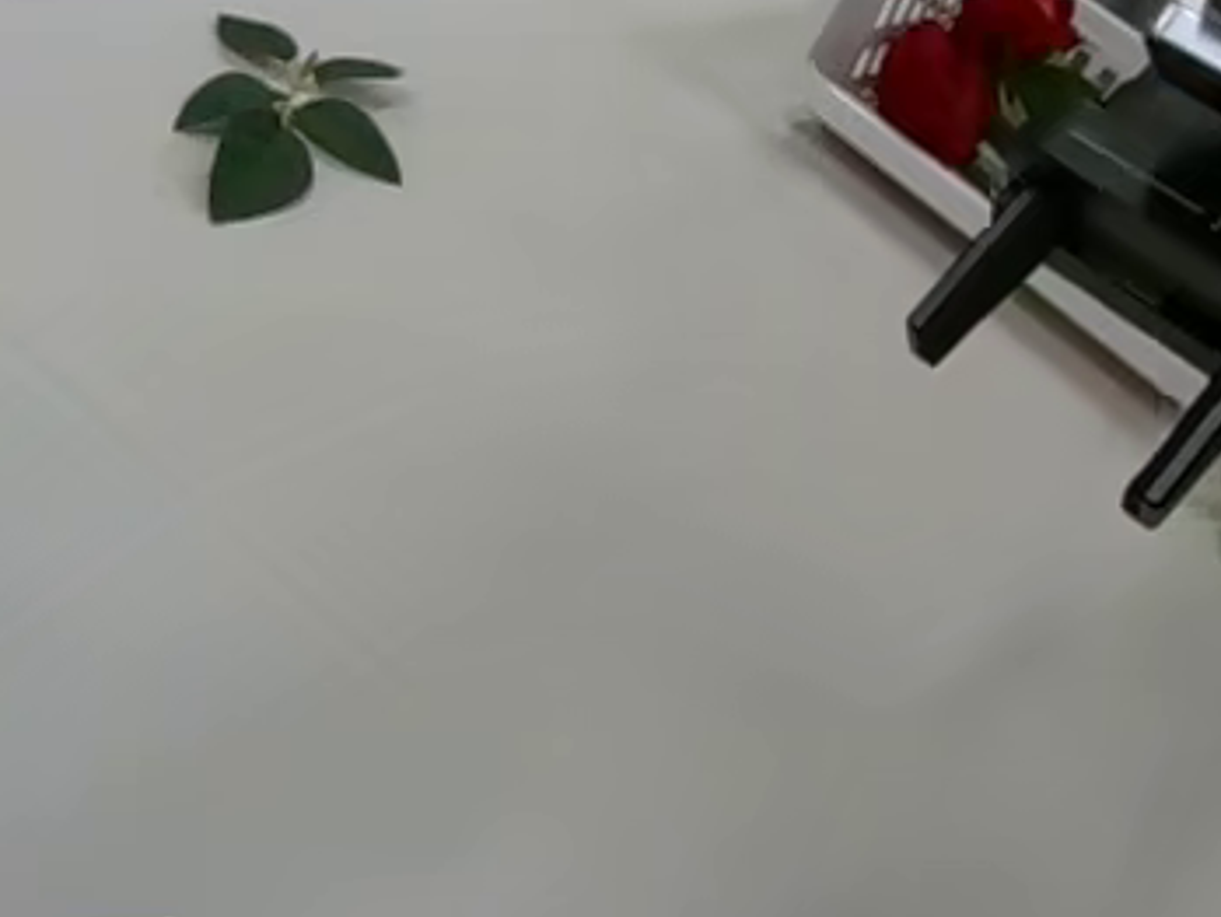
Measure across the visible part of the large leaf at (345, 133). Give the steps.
True span ≈ 4.9 cm
Opposite edges: (306, 106), (396, 167)
Apparent span = √((396 − 306)² + (167 − 106)²) = 109 px
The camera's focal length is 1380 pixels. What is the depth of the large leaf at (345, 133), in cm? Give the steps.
Depth = focal length × true span / apparent span = 1380 × 4.9 / 109 = 62.0 cm
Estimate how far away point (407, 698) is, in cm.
41.4
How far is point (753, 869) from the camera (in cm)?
42.4
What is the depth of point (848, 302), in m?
0.732
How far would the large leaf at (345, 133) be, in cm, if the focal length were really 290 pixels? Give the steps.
Depth = focal length × true span / apparent span = 290 × 4.9 / 109 = 13.0 cm
